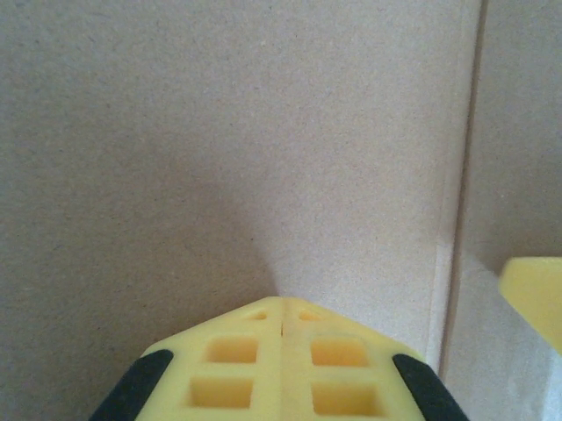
The surface at (269, 157) — depth? Reply in plain English. -> From the lens, the surface at (269, 157) is about 9 cm away.
Where along the depth axis is the surface at (409, 318), counting from the camera? Reply in plain English. -> In this image, the depth of the surface at (409, 318) is roughly 14 cm.
what depth is the surface at (430, 147) at
Reply in plain English. -> The depth of the surface at (430, 147) is 12 cm.
Which one's further back, the surface at (442, 279) or the surface at (176, 400)? Reply in plain English. -> Of the surface at (442, 279) and the surface at (176, 400), the one farther from the camera is the surface at (442, 279).
what depth is the surface at (300, 123) at
Reply in plain English. -> From the lens, the surface at (300, 123) is about 9 cm away.
Compute the depth of the surface at (111, 146) in camera coordinates. Reply in plain English. -> Looking through the camera, the surface at (111, 146) is about 7 cm away.
